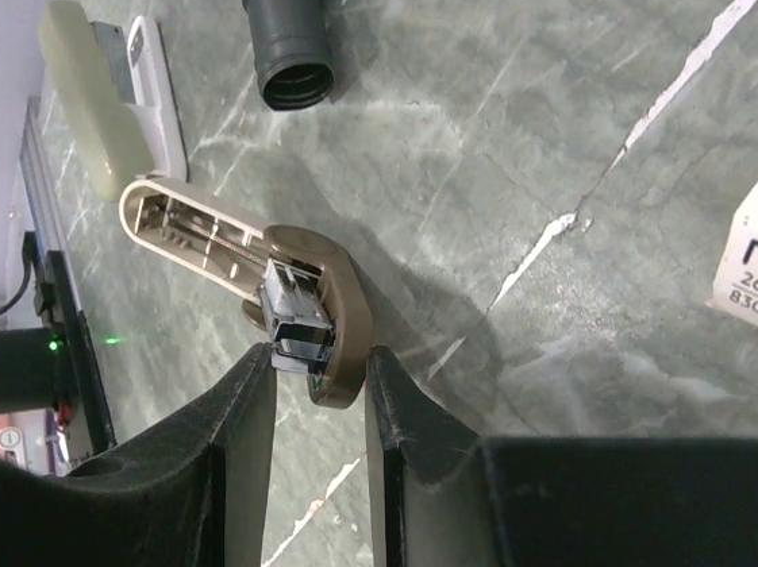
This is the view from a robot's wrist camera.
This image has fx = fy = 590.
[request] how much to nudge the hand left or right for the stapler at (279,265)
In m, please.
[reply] left by 0.013 metres
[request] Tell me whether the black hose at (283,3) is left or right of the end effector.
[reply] left
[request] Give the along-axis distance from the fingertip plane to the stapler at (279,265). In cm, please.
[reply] 2.3 centimetres
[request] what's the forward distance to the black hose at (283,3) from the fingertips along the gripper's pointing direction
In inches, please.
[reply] 3.5 inches
